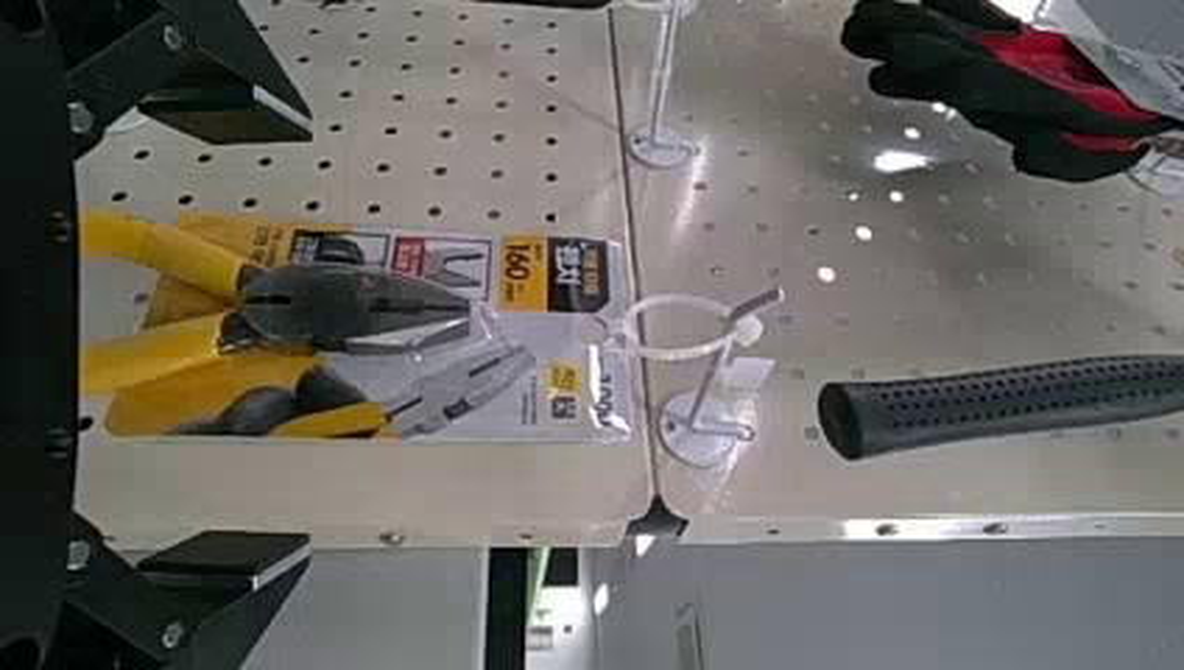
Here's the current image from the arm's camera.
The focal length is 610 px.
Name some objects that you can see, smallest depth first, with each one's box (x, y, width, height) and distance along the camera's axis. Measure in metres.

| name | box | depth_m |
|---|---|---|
| yellow handled pliers | [81, 212, 391, 182] | 0.160 |
| black perforated rubber grip | [818, 355, 366, 106] | 0.173 |
| clear plastic hook | [642, 285, 143, 181] | 0.247 |
| black and red glove | [843, 0, 338, 181] | 0.278 |

